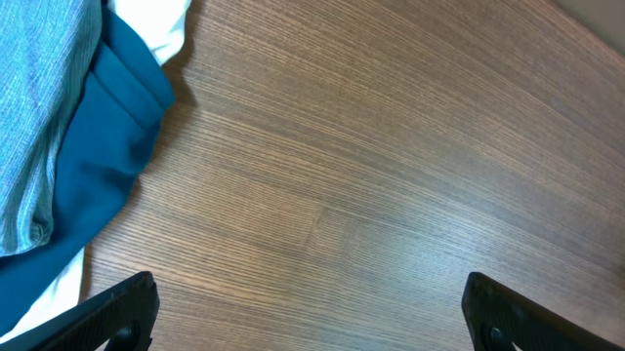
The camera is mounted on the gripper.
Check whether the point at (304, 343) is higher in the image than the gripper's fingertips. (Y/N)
N.
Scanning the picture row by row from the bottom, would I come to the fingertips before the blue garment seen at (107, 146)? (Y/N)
Y.
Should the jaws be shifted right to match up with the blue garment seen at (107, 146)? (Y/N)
N.
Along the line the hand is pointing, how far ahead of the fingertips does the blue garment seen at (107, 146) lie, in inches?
4.2
